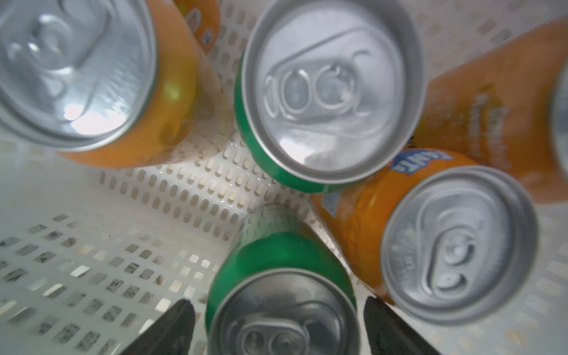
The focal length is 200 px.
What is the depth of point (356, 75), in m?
0.061
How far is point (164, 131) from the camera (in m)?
0.069
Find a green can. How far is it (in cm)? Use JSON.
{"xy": [281, 290], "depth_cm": 7.0}
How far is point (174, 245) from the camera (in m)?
0.169
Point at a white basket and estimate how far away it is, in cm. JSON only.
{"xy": [119, 242], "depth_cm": 14.8}
